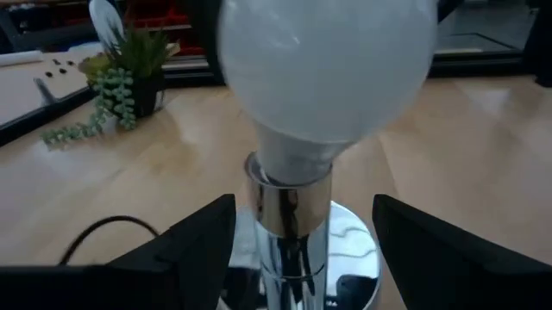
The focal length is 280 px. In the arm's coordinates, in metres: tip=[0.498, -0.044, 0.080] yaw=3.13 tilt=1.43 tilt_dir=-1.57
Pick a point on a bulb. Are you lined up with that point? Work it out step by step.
Bulb: at (326, 58)
Going straight down, the gripper lands at: (304, 206)
Error right in the image ≈ 0.003 m
Error up in the image ≈ -0.023 m (measured parallel to the ground, though from here the point appears above the landing spot)
Image right, in the arm's axes = (cos(yaw), sin(yaw)) = (cos(3.13), sin(3.13)) = (-1.000, 0.012)
Image up, in the arm's axes = (-sin(yaw), cos(yaw)) = (-0.012, -1.000)
Move = error right × image right + error up × image up = 0.003 × (-1.000, 0.012) + (-0.023) × (-0.012, -1.000) = (-0.003, 0.023) m
Goal = tip + move = (0.498, -0.044) + (-0.003, 0.023) = (0.495, -0.021) m
Distance to move = √((-0.003)² + 0.023²) = 0.023 m
Lined up (within 0.02 m)? 0.023 ≥ 0.02, so no
